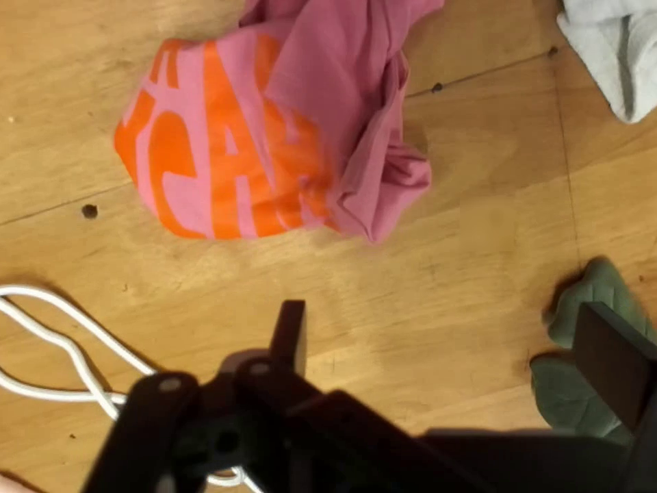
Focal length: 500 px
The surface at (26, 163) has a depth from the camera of 0.302 metres.
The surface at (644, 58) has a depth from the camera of 0.269 metres.
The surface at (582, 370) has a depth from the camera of 0.153 metres.
